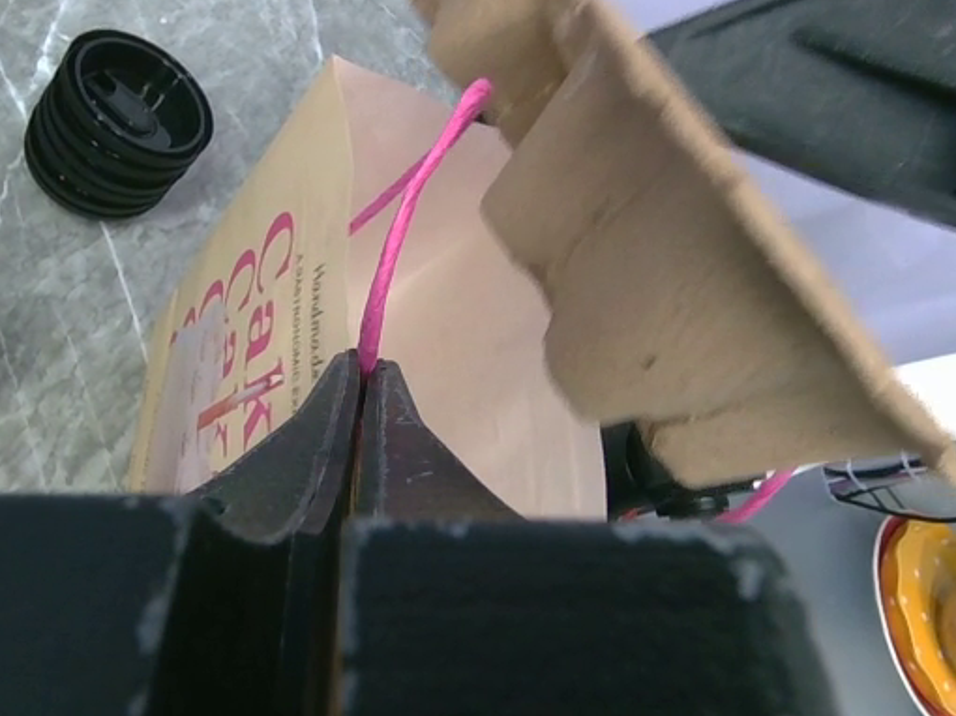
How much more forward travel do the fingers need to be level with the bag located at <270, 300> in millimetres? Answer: 67mm
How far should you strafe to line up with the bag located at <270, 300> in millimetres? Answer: 36mm to the left
